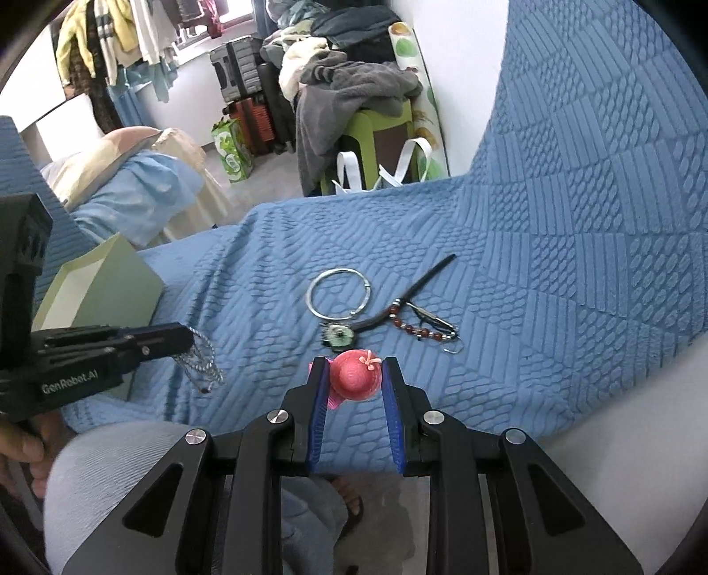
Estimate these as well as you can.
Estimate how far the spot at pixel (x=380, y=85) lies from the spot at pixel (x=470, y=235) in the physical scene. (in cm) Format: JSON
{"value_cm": 46}
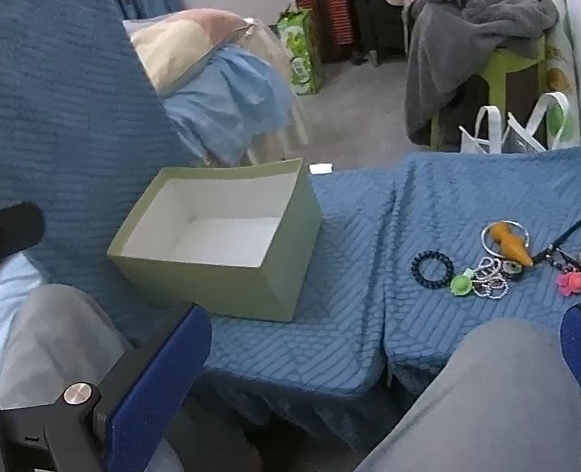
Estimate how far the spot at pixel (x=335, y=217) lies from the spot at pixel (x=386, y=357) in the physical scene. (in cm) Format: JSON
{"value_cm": 23}
